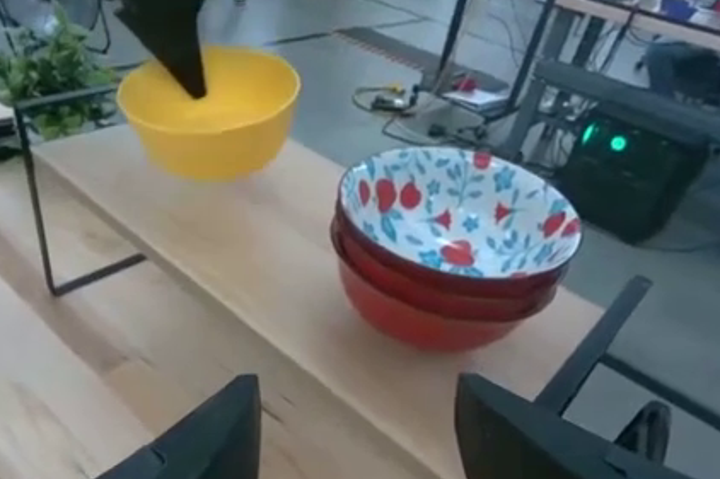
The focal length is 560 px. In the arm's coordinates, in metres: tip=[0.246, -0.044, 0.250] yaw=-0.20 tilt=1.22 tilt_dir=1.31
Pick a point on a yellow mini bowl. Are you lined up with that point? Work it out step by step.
Yellow mini bowl: at (214, 138)
Going straight down, the gripper lands: below the image
Gap right in the image ≈ -0.054 m
Gap up in the image ≈ 0.238 m
Image right, in the arm's axes = (cos(yaw), sin(yaw)) = (cos(-0.20), sin(-0.20)) = (0.980, -0.199)
Image up, in the arm's axes = (-sin(yaw), cos(yaw)) = (0.199, 0.980)
Move = gap right · image right + gap up · image up = -0.054 · (0.980, -0.199) + 0.238 · (0.199, 0.980) = (-0.006, 0.244) m
Goal = tip + move = (0.246, -0.044) + (-0.006, 0.244) = (0.240, 0.200) m
Length of the move = √((-0.006)² + 0.244²) = 0.244 m
Lined up (within 0.02 m)? 0.244 ≥ 0.02, so no
